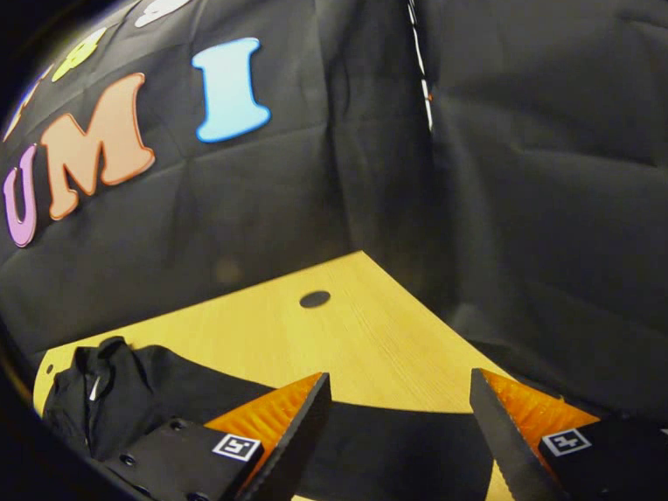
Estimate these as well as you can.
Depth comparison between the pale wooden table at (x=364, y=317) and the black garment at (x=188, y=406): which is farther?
pale wooden table
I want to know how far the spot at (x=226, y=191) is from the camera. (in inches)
22.8
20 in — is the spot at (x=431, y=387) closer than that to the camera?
yes
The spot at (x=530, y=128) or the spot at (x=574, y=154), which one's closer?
spot at (x=574, y=154)
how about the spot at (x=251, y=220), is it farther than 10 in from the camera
yes
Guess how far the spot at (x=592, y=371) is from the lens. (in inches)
16.7
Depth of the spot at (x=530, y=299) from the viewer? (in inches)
23.0
